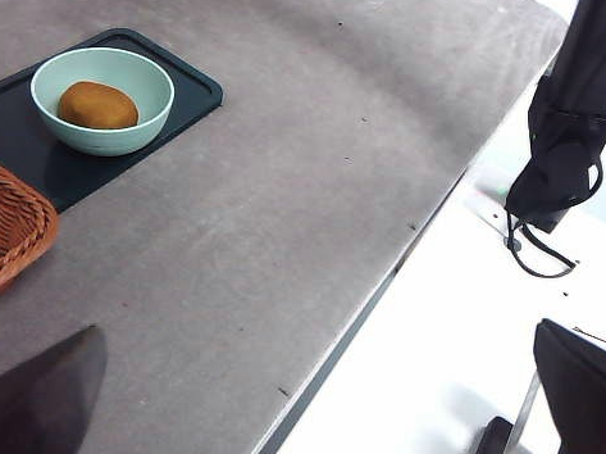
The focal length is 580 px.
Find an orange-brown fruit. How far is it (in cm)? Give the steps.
Position in the image: (99, 105)
Opposite edges: (61, 98), (137, 114)
Size in pixels = sqrt((137 - 61)^2 + (114 - 98)^2) = 78 px
Real size ≈ 6.7 cm
Depth = focal length * real size / size in pixels = 580 * 6.7 / 78 = 49.8 cm
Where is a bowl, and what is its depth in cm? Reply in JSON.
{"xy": [109, 140], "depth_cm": 50.7}
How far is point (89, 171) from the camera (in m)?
0.529
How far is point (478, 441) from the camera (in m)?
0.441
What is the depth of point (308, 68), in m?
0.717
